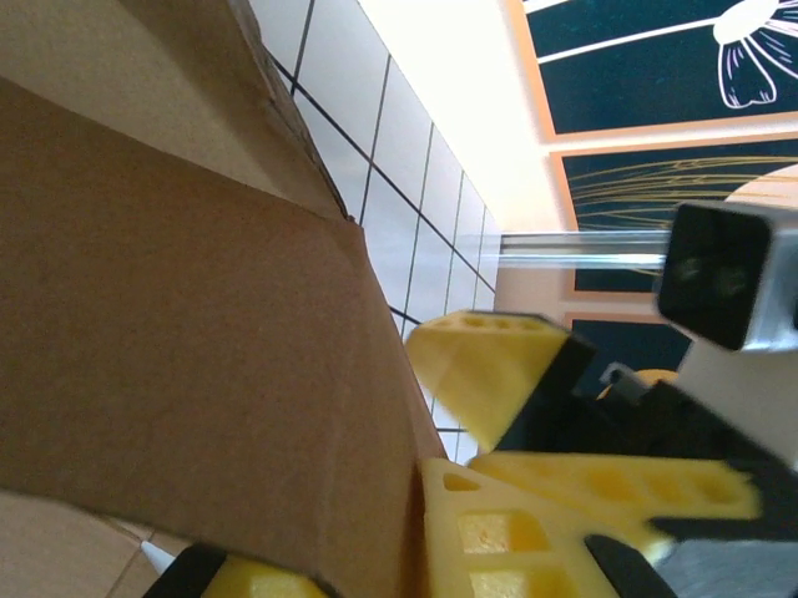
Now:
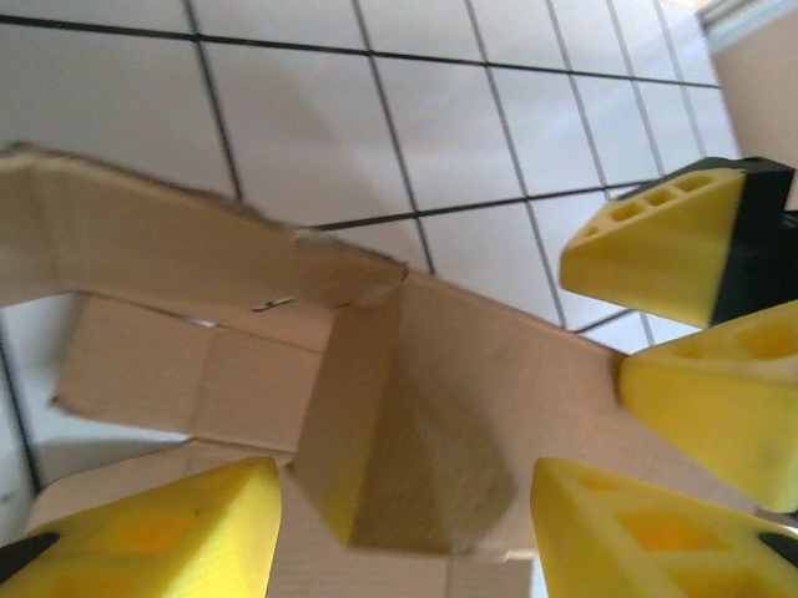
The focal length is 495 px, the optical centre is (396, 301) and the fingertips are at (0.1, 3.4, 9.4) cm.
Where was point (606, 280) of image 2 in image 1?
[439, 371]
